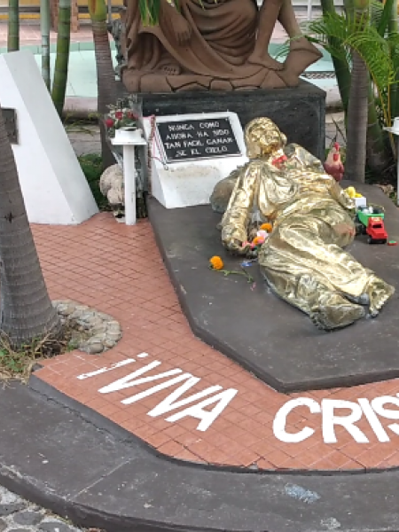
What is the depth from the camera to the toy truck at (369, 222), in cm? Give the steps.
Opposite edges: (371, 205), (371, 243)
True size across the view ≈ 30.9 cm
Size in the image = 243 - 205 = 38 px
Focal length ≈ 800 px
Depth = focal length × true size / size in the image = 800 × 30.9 / 38 = 650.5 cm
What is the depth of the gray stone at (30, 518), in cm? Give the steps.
Opposite edges: (13, 516), (42, 518)
True size across the view ≈ 13.8 cm
Size in the image = √((42 - 13)² + (518 - 516)²) = 29 px
Depth = focal length × true size / size in the image = 800 × 13.8 / 29 = 380.7 cm
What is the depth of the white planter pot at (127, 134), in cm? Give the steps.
Opposite edges: (114, 138), (143, 138)
True size across the view ≈ 25.8 cm
Size in the image = 143 - 114 = 29 px
Depth = focal length × true size / size in the image = 800 × 25.8 / 29 = 711.7 cm
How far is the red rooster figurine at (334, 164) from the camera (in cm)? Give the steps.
Opposite edges: (333, 143), (340, 181)
True size across the view ≈ 33.5 cm
Size in the image = √((340 - 333)² + (181 - 143)²) = 39 px
Depth = focal length × true size / size in the image = 800 × 33.5 / 39 = 687.2 cm
